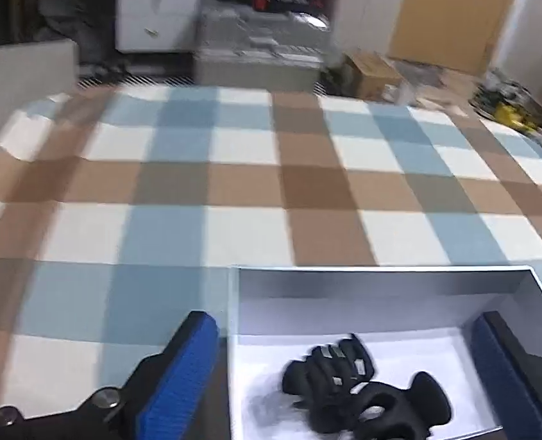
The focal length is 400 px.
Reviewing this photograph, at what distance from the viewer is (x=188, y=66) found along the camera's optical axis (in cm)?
158.7

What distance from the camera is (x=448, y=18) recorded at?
1.883 metres

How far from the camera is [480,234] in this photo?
1.059 ft

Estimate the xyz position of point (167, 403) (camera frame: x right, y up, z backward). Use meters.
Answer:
(-0.025, -0.041, -0.082)

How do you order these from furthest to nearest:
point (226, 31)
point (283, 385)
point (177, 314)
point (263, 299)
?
point (226, 31), point (177, 314), point (263, 299), point (283, 385)

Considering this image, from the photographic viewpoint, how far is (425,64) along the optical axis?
2.080 meters

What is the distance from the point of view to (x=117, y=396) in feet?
0.253

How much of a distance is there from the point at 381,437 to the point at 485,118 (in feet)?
5.770

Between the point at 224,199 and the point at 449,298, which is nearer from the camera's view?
the point at 449,298

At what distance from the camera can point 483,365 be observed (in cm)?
9.1

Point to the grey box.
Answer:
(381,291)

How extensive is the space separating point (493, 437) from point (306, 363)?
9.4cm

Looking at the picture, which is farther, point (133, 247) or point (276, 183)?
point (276, 183)

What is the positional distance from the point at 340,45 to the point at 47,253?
4.923 feet

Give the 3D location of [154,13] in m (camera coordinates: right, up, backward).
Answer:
(-0.502, 0.812, -1.389)

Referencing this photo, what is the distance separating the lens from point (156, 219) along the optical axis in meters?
0.299

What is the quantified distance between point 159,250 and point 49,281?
8.6cm

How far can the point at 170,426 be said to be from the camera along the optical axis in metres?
0.080
